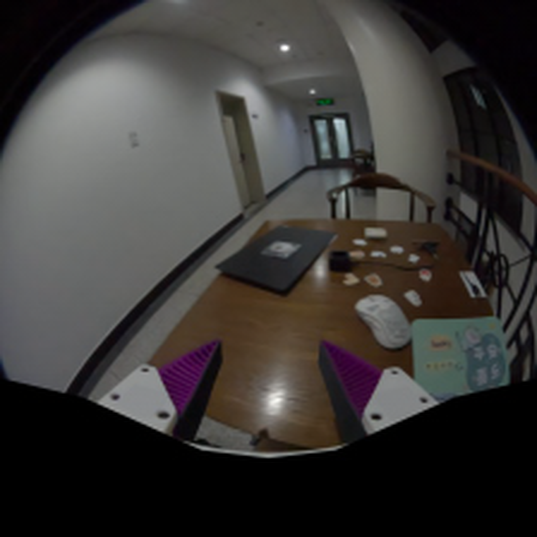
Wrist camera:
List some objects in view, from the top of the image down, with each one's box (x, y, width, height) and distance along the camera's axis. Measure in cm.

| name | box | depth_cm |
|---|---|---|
| wooden chair | [352, 149, 22, 24] | 348.1 |
| wooden chair | [326, 173, 110, 50] | 118.2 |
| black laptop | [216, 225, 120, 70] | 55.6 |
| white box | [364, 228, 24, 12] | 58.0 |
| small sticker | [350, 249, 14, 12] | 52.7 |
| small black box | [328, 252, 24, 19] | 47.1 |
| small sticker | [420, 268, 12, 15] | 40.1 |
| small sticker | [364, 273, 20, 15] | 42.5 |
| small sticker | [343, 273, 17, 12] | 45.1 |
| white computer mouse | [355, 295, 57, 55] | 29.6 |

